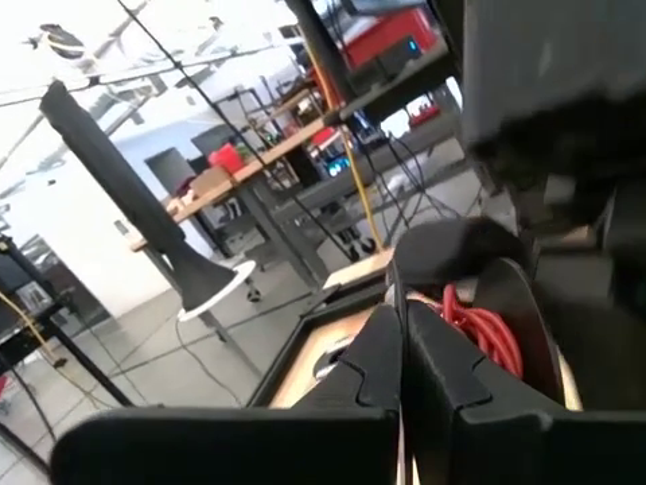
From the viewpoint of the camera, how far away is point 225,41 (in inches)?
205.31

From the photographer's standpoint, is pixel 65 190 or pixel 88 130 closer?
pixel 88 130

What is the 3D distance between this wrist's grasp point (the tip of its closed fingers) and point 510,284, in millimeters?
45

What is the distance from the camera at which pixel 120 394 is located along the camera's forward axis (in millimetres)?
2848

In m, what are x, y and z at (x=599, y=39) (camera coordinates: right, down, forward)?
(0.047, -0.035, 0.070)

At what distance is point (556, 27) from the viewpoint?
7.6cm

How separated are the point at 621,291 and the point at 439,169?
214.0cm

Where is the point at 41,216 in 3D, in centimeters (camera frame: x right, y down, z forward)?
(-328.1, -30.6, 538.3)

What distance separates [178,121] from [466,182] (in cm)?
416.7

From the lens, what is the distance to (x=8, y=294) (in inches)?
91.17

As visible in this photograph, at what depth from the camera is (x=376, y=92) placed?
2.773ft

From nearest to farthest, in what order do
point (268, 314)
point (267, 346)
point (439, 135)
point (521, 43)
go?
point (521, 43)
point (439, 135)
point (267, 346)
point (268, 314)

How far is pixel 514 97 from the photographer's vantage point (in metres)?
0.09

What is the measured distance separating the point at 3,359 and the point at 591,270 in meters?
2.85

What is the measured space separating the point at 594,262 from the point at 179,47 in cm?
562.1

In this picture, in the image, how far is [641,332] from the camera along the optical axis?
10.0 cm

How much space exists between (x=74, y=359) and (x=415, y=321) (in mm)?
2995

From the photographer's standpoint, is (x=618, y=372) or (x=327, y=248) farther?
(x=327, y=248)

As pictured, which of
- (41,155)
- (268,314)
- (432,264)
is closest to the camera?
(432,264)

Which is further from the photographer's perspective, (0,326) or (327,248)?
(327,248)

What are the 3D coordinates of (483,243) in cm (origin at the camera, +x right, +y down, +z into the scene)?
(5.5, 0.0, 14.5)

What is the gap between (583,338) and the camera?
10.4cm

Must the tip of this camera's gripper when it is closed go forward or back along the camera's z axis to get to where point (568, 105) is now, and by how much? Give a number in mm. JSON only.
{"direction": "back", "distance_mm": 30}

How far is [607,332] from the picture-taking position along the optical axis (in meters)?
0.10

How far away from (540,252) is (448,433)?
80 millimetres

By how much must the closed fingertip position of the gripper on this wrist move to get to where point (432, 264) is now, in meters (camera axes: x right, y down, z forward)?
(0.018, -0.012, 0.040)

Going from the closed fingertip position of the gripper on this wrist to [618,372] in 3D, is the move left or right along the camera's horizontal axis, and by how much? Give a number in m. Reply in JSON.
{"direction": "right", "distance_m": 0.050}
